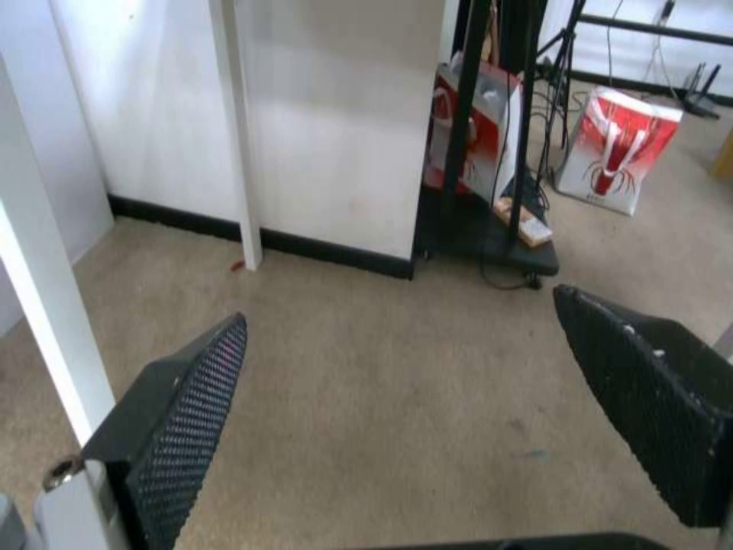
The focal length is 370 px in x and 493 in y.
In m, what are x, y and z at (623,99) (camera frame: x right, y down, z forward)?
(0.911, -0.494, 1.313)

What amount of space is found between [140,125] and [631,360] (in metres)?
1.136

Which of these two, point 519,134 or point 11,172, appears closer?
point 11,172

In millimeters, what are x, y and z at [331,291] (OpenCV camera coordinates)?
(-97, 17, 986)

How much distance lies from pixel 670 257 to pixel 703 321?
25.5 cm

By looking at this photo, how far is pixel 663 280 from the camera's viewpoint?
1181 millimetres

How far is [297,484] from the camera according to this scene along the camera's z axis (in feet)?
2.173

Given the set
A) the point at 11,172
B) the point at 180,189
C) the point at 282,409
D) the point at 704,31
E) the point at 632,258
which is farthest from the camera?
the point at 704,31

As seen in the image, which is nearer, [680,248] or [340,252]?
[340,252]

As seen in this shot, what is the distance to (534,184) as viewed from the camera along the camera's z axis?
130.9 cm

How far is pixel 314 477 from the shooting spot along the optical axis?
673 mm

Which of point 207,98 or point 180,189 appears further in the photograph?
point 180,189

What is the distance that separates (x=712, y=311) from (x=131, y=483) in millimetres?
1499

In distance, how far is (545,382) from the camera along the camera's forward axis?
2.851 feet

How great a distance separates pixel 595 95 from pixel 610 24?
1.330m

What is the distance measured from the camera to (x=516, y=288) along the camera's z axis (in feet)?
3.529

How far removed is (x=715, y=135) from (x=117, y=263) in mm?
3005

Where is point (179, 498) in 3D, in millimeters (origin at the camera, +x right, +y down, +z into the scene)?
(-43, 37, 84)

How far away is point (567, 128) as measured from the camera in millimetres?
1740

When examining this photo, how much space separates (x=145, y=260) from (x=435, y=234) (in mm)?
797

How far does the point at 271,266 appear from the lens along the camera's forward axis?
1.023 m

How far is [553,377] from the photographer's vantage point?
88.1cm

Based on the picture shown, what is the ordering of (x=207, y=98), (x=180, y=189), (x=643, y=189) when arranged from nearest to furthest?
(x=207, y=98) < (x=180, y=189) < (x=643, y=189)
